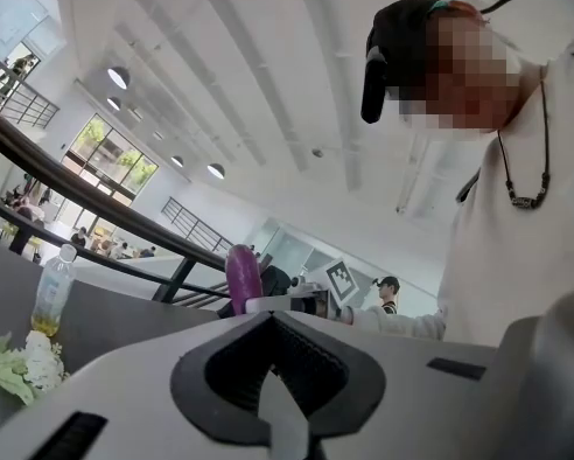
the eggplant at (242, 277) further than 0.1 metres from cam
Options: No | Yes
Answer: Yes
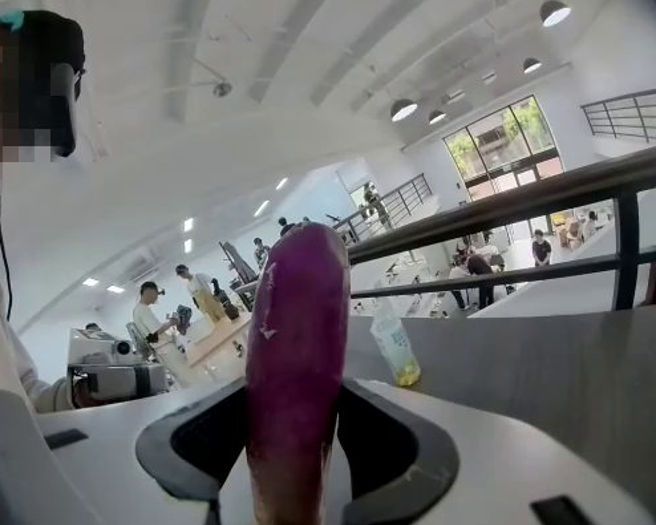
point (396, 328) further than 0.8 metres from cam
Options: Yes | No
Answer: No
